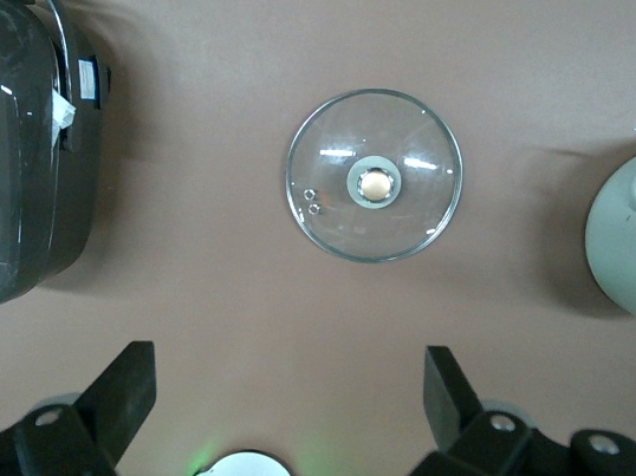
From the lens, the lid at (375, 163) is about 592 mm away.
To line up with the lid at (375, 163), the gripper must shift right.
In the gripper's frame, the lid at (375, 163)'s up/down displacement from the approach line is 68 mm up.
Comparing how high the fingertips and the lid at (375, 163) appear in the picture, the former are lower.
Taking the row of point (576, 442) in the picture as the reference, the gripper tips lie above it.
